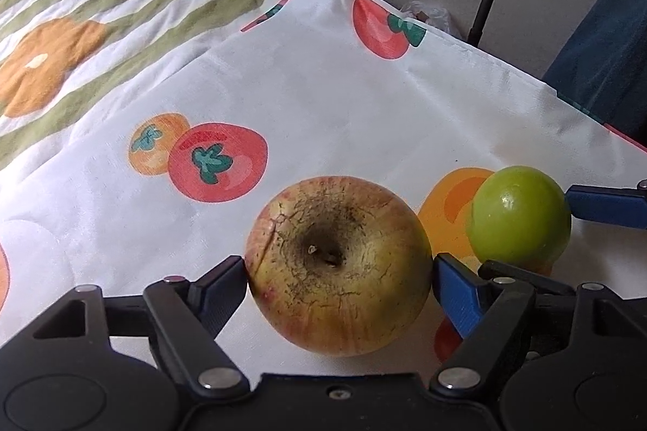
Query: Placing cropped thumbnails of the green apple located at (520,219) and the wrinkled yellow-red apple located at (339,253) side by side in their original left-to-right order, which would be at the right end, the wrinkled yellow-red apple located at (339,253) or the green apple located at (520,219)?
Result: the green apple
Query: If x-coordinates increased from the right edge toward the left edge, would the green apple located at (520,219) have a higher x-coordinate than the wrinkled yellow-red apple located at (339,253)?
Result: no
